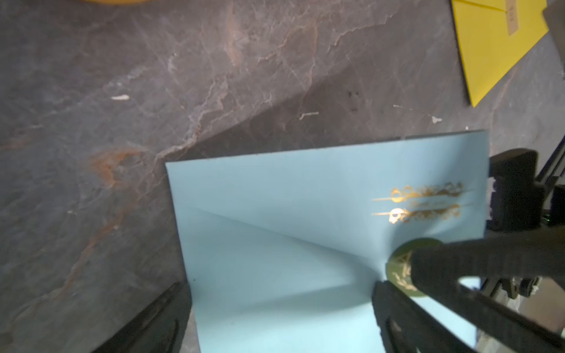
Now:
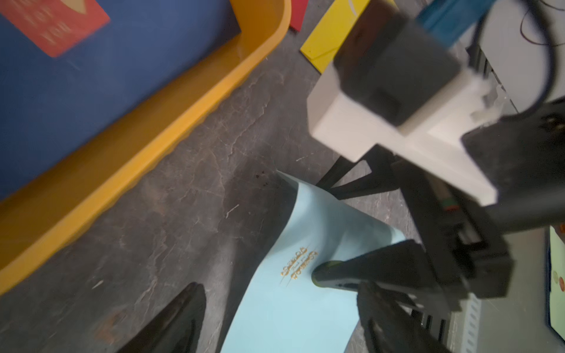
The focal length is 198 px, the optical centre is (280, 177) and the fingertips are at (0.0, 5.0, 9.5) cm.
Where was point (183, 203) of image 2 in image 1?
[261, 66]
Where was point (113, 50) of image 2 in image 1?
out of view
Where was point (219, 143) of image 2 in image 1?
[327, 22]
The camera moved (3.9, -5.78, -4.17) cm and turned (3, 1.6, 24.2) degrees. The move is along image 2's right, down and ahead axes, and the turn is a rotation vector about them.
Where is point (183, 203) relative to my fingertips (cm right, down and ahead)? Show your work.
Match in image 1: (261, 66)
Lens distortion: small
With the camera's turn undone = (261, 66) rotated by (-3, -1.6, -24.2) degrees = (215, 96)
Parallax in y = 96 − 203 = -107 px
Pixels from centre = 96 − 177 = -81 px
Depth = (focal length × move down − pixels from centre × move ahead) / parallax = (198 × (-5.78) − (-81) × (-4.17)) / (-107) = (-1144.44 − 337.77) / (-107) = -1482.21 / (-107) = 13.9 cm
Right of the camera = (x − centre x) × depth / focal length = (183 − 280) × 13.9 / 198 = -6.8 cm
Down from the camera = (y − centre y) × depth / focal length = (203 − 177) × 13.9 / 198 = 1.8 cm
Offset = (right, down, depth) − fingertips = (-6.8, 1.8, 13.9) − (0.0, 5.0, 9.5) = (-6.8, -3.2, 4.4) cm
If I closed now, would that point be between the fingertips? no
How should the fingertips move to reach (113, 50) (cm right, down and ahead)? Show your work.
Match in image 1: out of view, so can't triangulate
Depth ≈ 11.4 cm
Right of the camera ≈ -9.7 cm
Down from the camera ≈ -6.9 cm
Offset = (right, down, depth) − fingertips = (-9.7, -6.9, 11.4) − (0.0, 5.0, 9.5) = (-9.7, -11.9, 1.9) cm
If I closed now, would that point be between the fingertips? no
